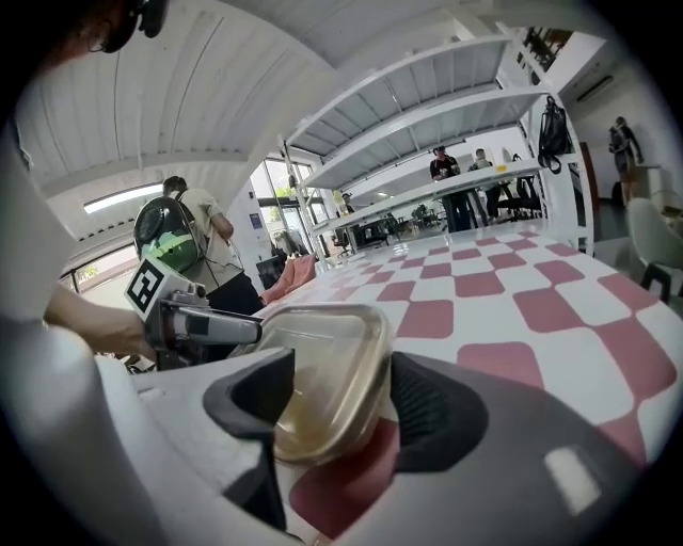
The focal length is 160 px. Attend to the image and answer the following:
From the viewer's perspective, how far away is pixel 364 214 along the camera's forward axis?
109.8cm

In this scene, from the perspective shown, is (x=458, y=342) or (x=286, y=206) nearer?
(x=458, y=342)

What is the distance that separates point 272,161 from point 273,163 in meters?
0.11

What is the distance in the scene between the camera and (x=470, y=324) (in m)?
0.15

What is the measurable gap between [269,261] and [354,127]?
4151mm

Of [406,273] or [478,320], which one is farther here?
[406,273]

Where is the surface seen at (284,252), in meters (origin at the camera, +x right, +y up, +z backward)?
(-1.932, 0.707, -5.193)

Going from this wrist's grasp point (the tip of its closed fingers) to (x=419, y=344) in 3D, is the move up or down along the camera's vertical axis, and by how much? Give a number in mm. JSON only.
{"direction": "down", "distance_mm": 24}

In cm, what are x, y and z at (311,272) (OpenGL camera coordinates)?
(-39.2, 1.0, -201.1)

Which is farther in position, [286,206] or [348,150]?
[286,206]

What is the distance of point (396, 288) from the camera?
12.58 inches

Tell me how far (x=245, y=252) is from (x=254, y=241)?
459 mm

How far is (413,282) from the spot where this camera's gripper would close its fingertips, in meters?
0.26

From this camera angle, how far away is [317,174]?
3.836ft

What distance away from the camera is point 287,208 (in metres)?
5.96

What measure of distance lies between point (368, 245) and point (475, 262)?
181.3cm

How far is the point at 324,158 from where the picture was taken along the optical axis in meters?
1.69

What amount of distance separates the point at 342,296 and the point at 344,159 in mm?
1083

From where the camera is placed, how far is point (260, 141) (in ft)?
6.38

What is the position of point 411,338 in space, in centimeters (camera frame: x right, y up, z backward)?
(8.0, -7.6, -17.0)

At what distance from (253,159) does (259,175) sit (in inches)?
130.91

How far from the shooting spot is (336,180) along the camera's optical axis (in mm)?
1474

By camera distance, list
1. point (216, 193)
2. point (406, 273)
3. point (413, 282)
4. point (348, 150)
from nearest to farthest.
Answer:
point (413, 282) < point (406, 273) < point (348, 150) < point (216, 193)

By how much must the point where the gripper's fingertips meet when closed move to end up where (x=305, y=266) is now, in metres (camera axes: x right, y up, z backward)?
(-0.480, 0.149, -2.014)

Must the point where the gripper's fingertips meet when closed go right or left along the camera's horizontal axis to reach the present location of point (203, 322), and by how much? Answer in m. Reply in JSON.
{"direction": "left", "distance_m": 0.134}

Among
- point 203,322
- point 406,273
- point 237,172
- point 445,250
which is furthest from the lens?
point 237,172

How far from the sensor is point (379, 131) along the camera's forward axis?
808 mm
